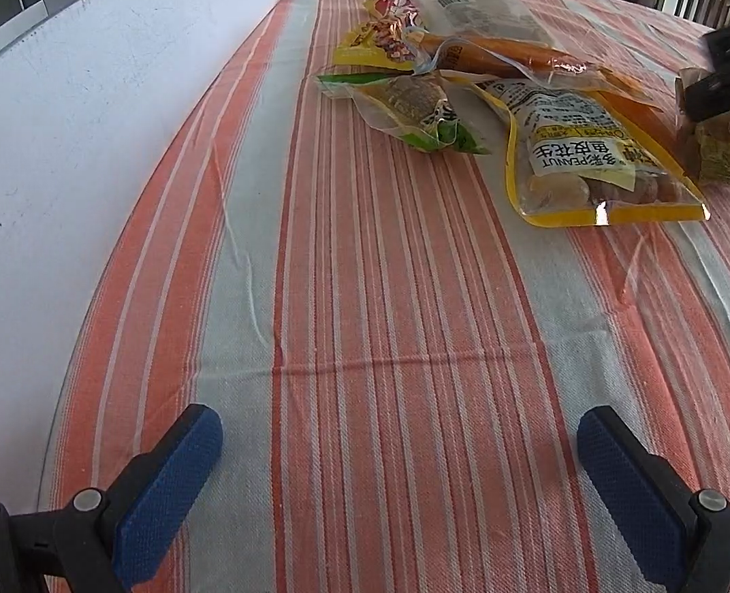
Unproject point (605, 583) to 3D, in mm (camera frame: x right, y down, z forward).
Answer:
(62, 78, 79)

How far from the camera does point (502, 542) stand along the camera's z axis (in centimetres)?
9.1

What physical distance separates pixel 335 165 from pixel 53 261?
0.124 metres

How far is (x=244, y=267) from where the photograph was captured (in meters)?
0.149

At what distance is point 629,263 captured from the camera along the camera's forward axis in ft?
0.458

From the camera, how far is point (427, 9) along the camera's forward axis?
0.262 m

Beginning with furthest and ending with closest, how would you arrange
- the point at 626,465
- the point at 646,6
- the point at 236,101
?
1. the point at 646,6
2. the point at 236,101
3. the point at 626,465

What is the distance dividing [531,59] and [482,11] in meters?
0.108

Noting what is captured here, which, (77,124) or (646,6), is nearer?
(77,124)

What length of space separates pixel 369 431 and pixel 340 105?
0.566ft

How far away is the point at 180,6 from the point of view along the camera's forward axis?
18.0cm

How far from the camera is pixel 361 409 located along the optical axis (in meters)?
0.117

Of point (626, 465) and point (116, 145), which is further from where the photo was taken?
point (116, 145)

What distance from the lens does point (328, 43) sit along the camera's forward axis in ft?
0.883

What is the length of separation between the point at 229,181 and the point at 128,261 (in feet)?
0.189

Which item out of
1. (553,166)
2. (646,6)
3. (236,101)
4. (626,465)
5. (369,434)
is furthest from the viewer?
(646,6)

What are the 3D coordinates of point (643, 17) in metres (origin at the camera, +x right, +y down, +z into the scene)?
(0.350, -0.361, 0.360)

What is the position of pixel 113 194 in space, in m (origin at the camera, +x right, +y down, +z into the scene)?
(-0.111, -0.043, 0.156)

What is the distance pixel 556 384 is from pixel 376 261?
0.240ft

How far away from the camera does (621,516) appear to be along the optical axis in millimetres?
73

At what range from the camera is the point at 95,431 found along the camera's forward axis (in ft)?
0.376

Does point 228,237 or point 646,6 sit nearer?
point 228,237

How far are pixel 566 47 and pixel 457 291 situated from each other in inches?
10.53
